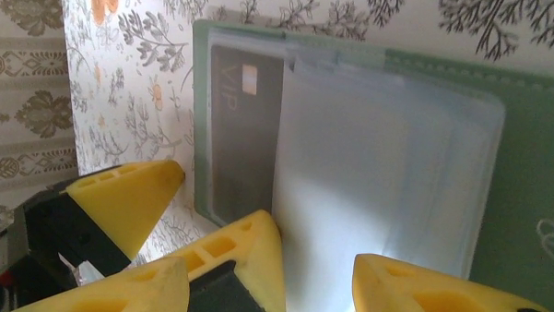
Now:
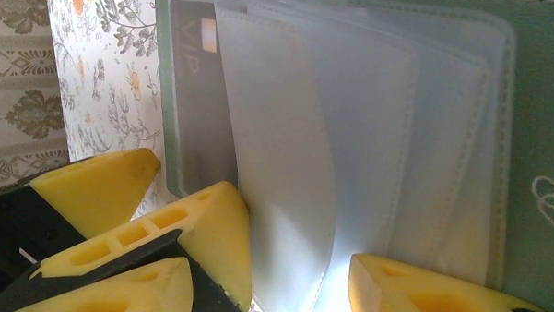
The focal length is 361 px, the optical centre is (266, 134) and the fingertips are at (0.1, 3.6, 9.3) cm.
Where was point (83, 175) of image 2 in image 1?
[114, 185]
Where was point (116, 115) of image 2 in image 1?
[134, 122]
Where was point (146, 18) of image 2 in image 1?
[173, 38]
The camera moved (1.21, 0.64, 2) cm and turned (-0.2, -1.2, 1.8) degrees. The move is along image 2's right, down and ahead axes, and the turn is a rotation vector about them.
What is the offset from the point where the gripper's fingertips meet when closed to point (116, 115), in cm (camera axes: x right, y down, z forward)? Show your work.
Same point in image 1: (134, 122)
Lens distortion: small
With the camera's turn undone = (134, 122) rotated by (0.2, 1.2, -1.8) degrees = (142, 125)
Parallax in x = 142 - 116 = 26 px
Pixels from centre = 142 - 266 = -124 px
Depth = (focal length * move right - pixels from centre * move ahead) / parallax = (361 * 1.21 - (-124) * 2) / 26 = (436.81 - (-248)) / 26 = 684.81 / 26 = 26.3 cm
Right of the camera = (x - centre x) * depth / focal length = (116 - 266) * 26.3 / 361 = -10.9 cm
Down from the camera = (y - centre y) * depth / focal length = (115 - 134) * 26.3 / 361 = -1.4 cm
Offset = (right, down, depth) - fingertips = (-10.9, -1.4, 26.3) - (0.1, 3.6, 9.3) = (-11.0, -5.0, 17.0) cm
Would the fingertips close on that exact spot? no
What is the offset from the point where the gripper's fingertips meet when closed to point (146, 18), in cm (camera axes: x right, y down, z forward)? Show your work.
Same point in image 1: (173, 38)
Lens distortion: small
With the camera's turn undone = (173, 38) rotated by (0.2, 1.2, -1.8) degrees = (178, 40)
Parallax in x = 178 - 146 = 32 px
Pixels from centre = 178 - 266 = -88 px
Depth = (focal length * move right - pixels from centre * move ahead) / parallax = (361 * 1.21 - (-88) * 2) / 32 = (436.81 - (-176)) / 32 = 612.81 / 32 = 19.2 cm
Right of the camera = (x - centre x) * depth / focal length = (146 - 266) * 19.2 / 361 = -6.4 cm
Down from the camera = (y - centre y) * depth / focal length = (18 - 134) * 19.2 / 361 = -6.2 cm
Offset = (right, down, depth) - fingertips = (-6.4, -6.2, 19.2) - (0.1, 3.6, 9.3) = (-6.5, -9.8, 9.9) cm
Would the fingertips close on that exact spot? no
